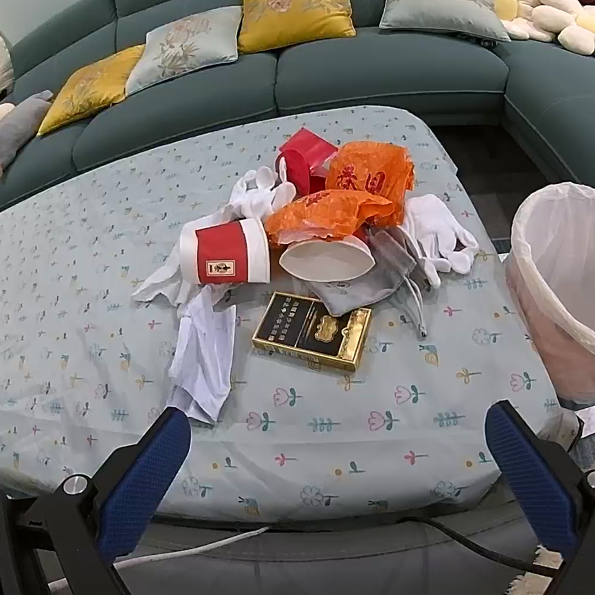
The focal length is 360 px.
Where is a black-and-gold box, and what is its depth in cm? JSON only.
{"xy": [296, 325], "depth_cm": 31.0}
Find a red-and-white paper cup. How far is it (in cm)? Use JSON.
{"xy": [230, 251], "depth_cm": 32.9}
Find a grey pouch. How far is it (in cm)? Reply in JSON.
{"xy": [393, 267], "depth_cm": 32.2}
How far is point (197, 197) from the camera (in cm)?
46.2
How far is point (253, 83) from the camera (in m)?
0.873
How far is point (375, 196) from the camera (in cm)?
30.3
